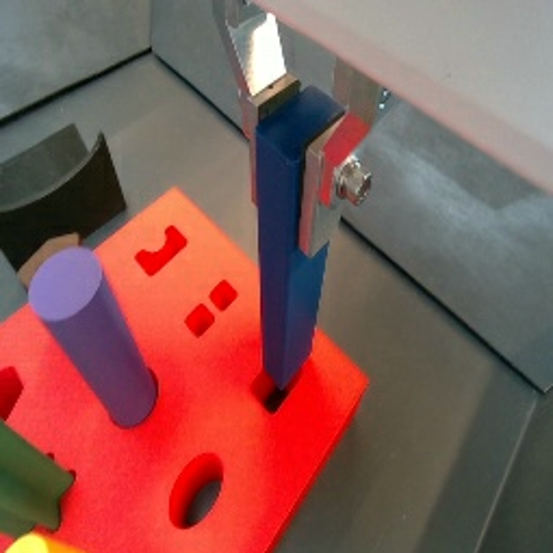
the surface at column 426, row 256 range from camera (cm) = 33.9
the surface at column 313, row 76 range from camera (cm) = 40.9
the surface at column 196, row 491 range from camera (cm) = 24.0
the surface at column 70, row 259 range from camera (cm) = 16.2
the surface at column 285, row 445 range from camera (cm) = 22.2
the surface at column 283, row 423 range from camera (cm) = 22.8
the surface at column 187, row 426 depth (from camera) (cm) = 22.6
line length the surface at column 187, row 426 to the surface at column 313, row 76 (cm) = 33.2
